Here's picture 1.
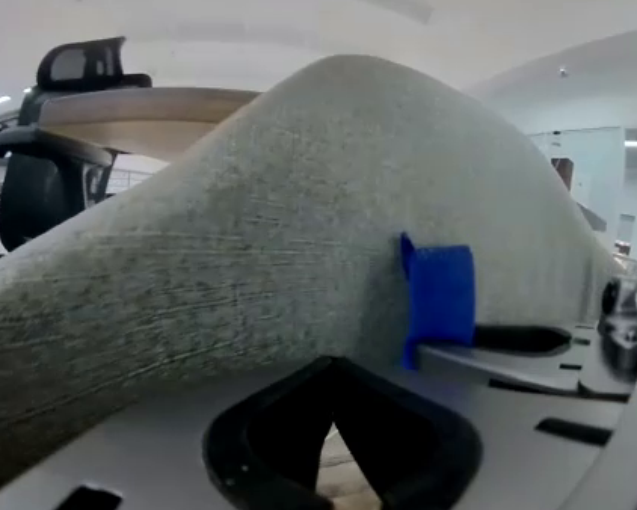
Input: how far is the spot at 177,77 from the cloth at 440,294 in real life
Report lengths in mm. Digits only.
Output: 6140
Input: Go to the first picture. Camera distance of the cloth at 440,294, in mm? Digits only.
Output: 130
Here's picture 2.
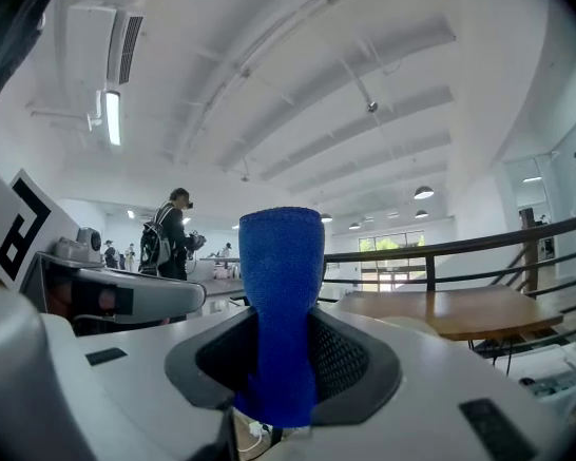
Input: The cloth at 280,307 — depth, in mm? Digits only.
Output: 92
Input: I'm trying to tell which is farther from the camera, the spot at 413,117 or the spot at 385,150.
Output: spot at 385,150
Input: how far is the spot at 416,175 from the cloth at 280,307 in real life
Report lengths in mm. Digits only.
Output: 6135
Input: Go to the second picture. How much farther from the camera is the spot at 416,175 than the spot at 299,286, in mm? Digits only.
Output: 4132
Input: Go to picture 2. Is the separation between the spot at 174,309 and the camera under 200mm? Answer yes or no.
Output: Yes
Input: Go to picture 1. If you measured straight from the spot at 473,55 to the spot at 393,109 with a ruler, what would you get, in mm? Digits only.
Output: 3001
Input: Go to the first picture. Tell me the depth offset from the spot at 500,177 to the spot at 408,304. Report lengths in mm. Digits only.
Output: -30
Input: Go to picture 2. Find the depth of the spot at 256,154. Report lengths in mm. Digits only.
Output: 3773
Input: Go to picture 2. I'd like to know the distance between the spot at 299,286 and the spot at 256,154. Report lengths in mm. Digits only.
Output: 4244
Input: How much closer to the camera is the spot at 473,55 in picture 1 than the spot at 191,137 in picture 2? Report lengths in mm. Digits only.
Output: 907
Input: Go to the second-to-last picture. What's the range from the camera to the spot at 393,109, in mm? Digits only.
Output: 132
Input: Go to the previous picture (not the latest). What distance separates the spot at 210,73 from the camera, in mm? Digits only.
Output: 3769
